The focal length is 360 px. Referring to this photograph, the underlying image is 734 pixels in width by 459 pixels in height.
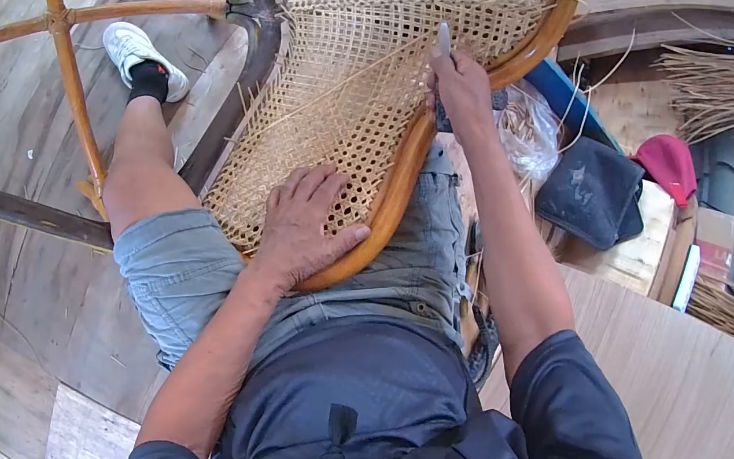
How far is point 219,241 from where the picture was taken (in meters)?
0.408

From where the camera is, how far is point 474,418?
22.8 cm

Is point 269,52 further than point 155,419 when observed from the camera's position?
Yes

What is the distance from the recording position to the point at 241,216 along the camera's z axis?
17.87 inches

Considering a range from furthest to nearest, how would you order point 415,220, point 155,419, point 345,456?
point 415,220
point 155,419
point 345,456

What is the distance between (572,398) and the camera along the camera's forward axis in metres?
0.225

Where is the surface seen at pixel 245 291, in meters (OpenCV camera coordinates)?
(-0.126, 0.063, 0.349)

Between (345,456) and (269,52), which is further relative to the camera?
(269,52)

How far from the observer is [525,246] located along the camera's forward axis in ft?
1.045

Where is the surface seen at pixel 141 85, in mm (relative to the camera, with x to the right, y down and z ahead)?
(-431, -312, 569)

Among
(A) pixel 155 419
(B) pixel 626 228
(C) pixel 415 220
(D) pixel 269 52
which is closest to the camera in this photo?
(A) pixel 155 419

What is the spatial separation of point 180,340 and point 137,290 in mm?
83

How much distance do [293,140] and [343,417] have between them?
357mm

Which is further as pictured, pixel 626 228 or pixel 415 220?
pixel 626 228

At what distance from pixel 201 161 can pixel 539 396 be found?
0.516 metres

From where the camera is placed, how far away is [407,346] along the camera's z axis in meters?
0.310

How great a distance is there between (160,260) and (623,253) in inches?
31.90

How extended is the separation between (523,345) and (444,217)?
0.656 feet

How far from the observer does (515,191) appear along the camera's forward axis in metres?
0.332

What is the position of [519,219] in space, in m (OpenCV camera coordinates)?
(0.149, -0.014, 0.325)

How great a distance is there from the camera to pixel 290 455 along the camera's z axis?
231 millimetres

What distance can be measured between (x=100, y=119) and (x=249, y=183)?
0.500 metres

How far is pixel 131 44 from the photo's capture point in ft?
1.823
